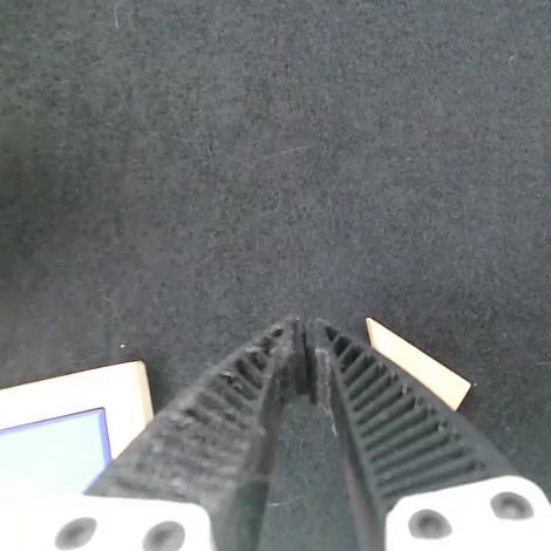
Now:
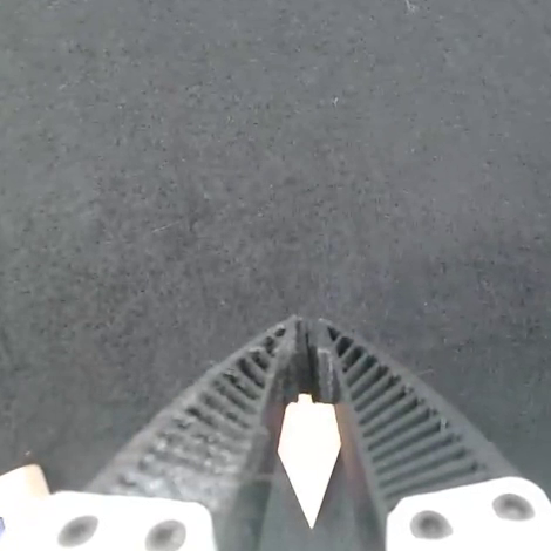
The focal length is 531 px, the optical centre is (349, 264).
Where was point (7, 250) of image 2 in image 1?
[135, 127]
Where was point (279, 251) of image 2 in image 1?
[419, 202]
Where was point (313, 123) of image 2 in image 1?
[482, 76]
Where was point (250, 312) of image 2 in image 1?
[377, 257]
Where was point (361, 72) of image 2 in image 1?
[543, 34]
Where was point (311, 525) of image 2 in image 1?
hidden
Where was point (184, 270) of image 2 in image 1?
[318, 196]
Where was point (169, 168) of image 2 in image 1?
[322, 85]
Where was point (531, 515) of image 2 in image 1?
on the gripper
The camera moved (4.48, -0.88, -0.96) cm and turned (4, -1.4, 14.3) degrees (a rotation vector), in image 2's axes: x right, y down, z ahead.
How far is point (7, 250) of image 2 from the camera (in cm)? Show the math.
Same point in image 1: (135, 127)
Lens distortion: small
With the camera's turn undone = (135, 127) rotated by (-4, 1.4, -14.3) degrees = (130, 221)
Shift in x = 130 - 7 = 123 px
Pixels from centre = 130 - 349 = -219 px
Depth = (focal length · move right - pixels from centre · move ahead) / shift = (531 · 4.48 - (-219) · (-0.96)) / 123 = (2378.88 - 210.24) / 123 = 2168.64 / 123 = 17.6 cm
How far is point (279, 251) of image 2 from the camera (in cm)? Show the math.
Same point in image 1: (419, 202)
Lens distortion: small
With the camera's turn undone = (419, 202) rotated by (-4, 1.4, -14.3) degrees = (419, 222)
Shift in x = 419 - 279 = 140 px
Pixels from centre = 419 - 349 = 70 px
Depth = (focal length · move right - pixels from centre · move ahead) / shift = (531 · 4.48 - 70 · (-0.96)) / 140 = (2378.88 - (-67.2)) / 140 = 2446.08 / 140 = 17.5 cm
